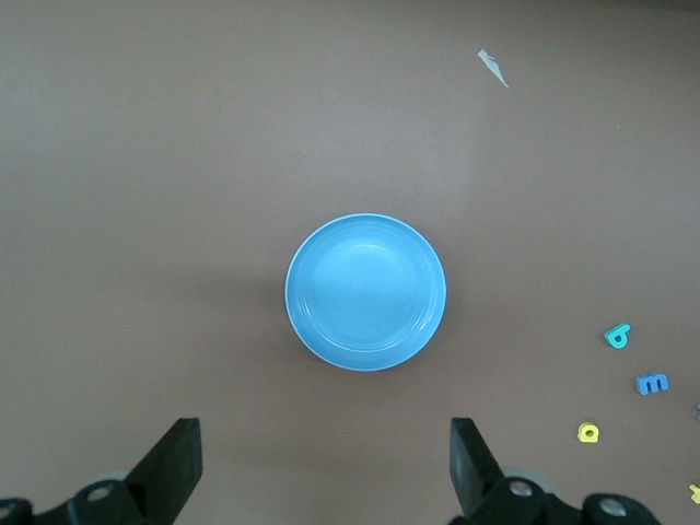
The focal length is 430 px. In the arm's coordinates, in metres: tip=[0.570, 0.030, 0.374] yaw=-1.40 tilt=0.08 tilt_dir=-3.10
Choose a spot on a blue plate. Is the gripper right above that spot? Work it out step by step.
Blue plate: at (365, 292)
Spot straight below the gripper: (348, 268)
Error right in the image ~ 0.022 m
Error up in the image ~ -0.031 m
Image right, in the arm's axes = (cos(yaw), sin(yaw)) = (cos(-1.40), sin(-1.40)) = (0.170, -0.985)
Image up, in the arm's axes = (-sin(yaw), cos(yaw)) = (0.985, 0.170)
Move = error right * image right + error up * image up = 0.022 * (0.170, -0.985) + (-0.031) * (0.985, 0.170) = (-0.027, -0.027) m
Target = tip + move = (0.570, 0.030) + (-0.027, -0.027) = (0.543, 0.003) m
Length of the move = sqrt((-0.027)**2 + (-0.027)**2) = 0.038 m
Lined up (within 0.02 m)? 0.038 >= 0.02, so no
